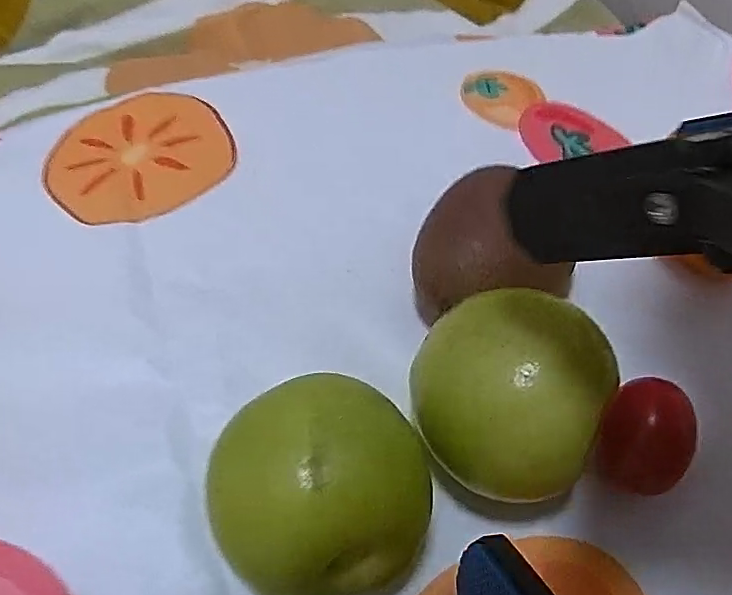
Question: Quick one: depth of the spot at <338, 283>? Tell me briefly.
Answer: Approximately 20.7 centimetres.

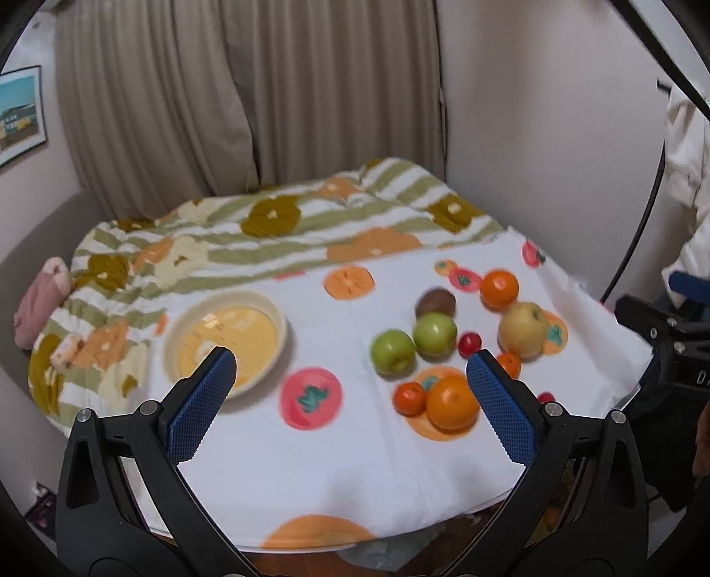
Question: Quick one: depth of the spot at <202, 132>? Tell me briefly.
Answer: Approximately 103.1 centimetres.

